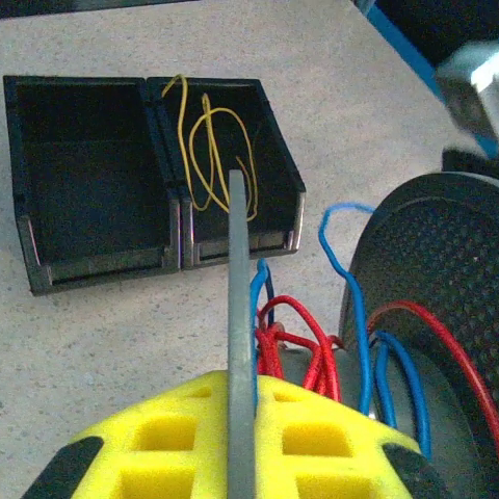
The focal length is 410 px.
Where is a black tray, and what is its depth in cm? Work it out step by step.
Location: (98, 213)
Endpoints: (75, 78), (109, 279)
Span in pixels = √((109 - 75)² + (279 - 78)²) = 204 px
Real span ≈ 18.0 cm
Distance = focal length × real span / span in pixels = 410 × 18.0 / 204 = 36.2 cm
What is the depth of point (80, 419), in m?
0.309
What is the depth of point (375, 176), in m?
0.528
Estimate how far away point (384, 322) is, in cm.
15.6
